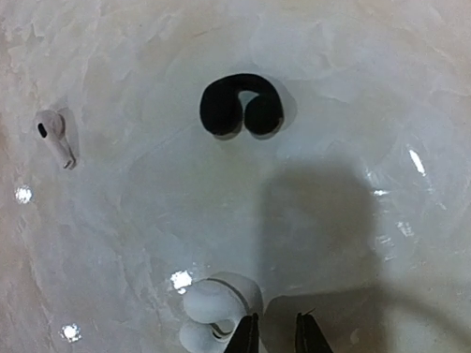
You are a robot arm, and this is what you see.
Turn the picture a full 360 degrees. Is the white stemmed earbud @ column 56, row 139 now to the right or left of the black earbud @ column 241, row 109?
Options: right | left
left
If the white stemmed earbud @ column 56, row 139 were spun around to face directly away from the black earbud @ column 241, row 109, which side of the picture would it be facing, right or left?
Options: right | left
left
